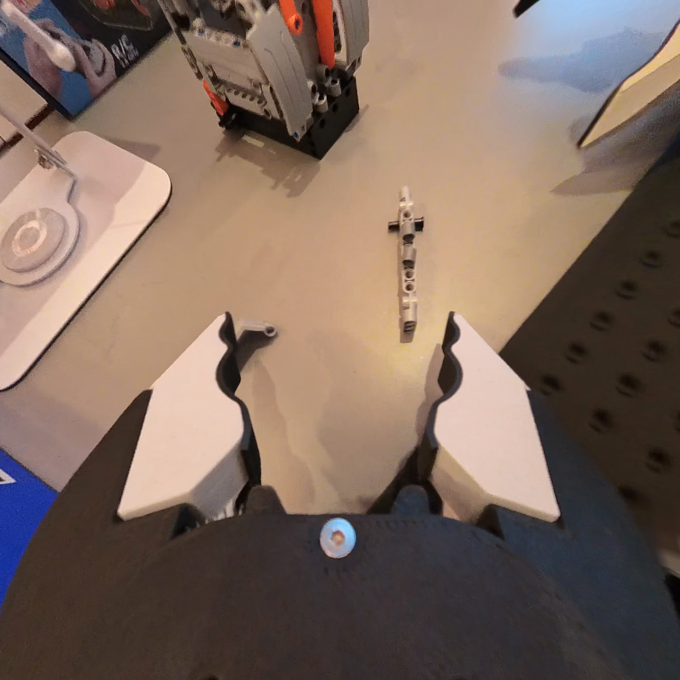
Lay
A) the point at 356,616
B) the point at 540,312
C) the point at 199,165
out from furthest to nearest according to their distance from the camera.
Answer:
the point at 199,165 > the point at 540,312 > the point at 356,616

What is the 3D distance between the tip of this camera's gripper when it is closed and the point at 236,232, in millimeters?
128

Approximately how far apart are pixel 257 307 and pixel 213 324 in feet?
0.287

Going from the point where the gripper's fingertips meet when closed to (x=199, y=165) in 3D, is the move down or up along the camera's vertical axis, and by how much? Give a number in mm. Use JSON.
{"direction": "up", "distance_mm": 137}

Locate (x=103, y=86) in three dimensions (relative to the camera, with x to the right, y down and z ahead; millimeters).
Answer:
(-251, -268, 302)

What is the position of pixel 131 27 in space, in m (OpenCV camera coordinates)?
(-0.211, -0.316, 0.288)

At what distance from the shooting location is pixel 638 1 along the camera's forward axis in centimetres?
21.2

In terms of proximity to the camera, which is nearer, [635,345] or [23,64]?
[635,345]

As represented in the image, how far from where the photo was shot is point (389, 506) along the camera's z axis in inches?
5.78

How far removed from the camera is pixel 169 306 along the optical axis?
21.6 cm

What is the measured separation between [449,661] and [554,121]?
0.286m

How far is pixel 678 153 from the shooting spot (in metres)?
0.164

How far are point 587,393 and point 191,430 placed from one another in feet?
0.547

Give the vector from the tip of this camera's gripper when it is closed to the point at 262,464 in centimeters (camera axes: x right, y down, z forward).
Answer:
(-4.7, 9.1, 2.1)

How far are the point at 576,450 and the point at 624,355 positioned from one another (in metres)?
0.106

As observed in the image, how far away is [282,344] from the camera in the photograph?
0.191 meters

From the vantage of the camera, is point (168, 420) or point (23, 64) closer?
point (168, 420)

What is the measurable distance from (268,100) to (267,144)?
0.185 feet

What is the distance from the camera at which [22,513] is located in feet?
0.523

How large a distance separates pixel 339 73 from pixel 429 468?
10.41 inches

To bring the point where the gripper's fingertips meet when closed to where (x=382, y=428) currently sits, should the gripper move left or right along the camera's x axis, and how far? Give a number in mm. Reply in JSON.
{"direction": "right", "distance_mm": 25}

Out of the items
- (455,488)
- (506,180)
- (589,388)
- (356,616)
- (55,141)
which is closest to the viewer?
(356,616)

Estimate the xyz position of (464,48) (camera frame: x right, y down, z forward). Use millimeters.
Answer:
(101, -236, 231)

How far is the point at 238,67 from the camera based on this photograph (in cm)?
17.9

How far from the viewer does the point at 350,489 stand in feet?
0.526

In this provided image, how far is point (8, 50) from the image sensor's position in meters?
0.246

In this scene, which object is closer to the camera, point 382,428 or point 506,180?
point 382,428
